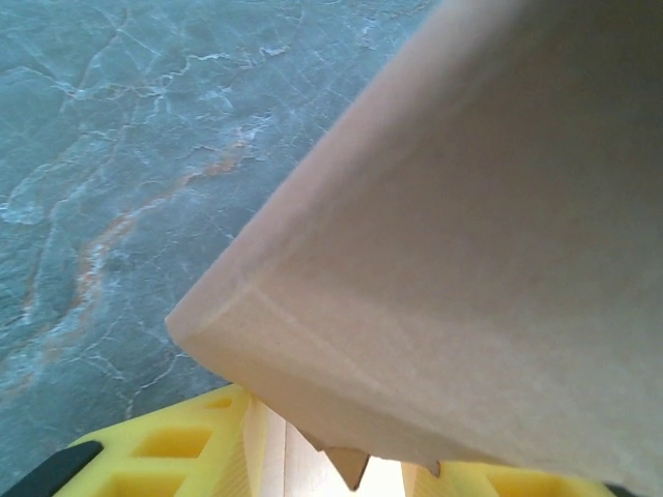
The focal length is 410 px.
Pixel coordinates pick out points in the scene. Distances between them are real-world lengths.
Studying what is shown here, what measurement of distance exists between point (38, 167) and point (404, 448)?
134 mm

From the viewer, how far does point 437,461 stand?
60 millimetres

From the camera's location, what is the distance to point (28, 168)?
126 mm

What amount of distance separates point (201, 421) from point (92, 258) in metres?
0.080

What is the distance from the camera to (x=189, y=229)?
0.468 feet

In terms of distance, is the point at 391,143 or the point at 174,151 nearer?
the point at 391,143

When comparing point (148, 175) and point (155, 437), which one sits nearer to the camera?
point (155, 437)

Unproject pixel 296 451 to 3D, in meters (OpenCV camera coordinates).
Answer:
(-0.010, 0.067, 0.135)

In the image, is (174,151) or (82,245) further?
(174,151)

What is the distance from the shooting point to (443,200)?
0.046 metres

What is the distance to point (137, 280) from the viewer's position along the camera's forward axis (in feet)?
0.427

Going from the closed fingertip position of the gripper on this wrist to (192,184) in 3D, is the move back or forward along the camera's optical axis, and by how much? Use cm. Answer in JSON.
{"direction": "forward", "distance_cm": 5.5}

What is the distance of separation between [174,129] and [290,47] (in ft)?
0.248

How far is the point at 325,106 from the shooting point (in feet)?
0.621

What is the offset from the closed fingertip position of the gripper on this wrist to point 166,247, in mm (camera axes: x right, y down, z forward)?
(-55, -35, 44)

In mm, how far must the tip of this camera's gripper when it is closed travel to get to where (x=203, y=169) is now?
99

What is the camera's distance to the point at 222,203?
0.151m

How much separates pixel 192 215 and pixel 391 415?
10.8cm

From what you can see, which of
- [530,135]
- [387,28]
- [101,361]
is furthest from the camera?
[387,28]

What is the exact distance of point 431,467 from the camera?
0.062 metres

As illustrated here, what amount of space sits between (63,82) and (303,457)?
0.152m

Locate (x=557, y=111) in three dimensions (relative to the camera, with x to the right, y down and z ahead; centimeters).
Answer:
(2.3, -1.4, 4.1)

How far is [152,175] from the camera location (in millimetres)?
143

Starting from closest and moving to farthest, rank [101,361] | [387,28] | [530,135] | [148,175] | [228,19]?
[530,135] < [101,361] < [148,175] < [228,19] < [387,28]

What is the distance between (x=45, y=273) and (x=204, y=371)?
5.6 cm

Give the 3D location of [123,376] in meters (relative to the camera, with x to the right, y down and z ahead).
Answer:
(-0.060, 0.038, 0.120)

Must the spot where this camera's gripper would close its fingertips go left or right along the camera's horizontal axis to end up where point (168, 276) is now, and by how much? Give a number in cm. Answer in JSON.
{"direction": "left", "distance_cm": 5.4}
